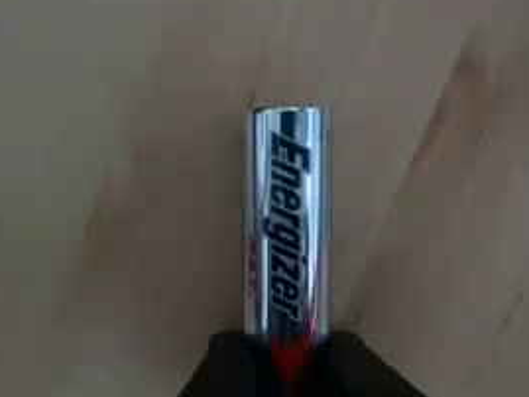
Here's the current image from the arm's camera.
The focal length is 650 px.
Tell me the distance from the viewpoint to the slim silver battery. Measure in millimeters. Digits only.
87
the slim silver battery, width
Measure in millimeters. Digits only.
11
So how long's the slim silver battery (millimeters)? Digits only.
38
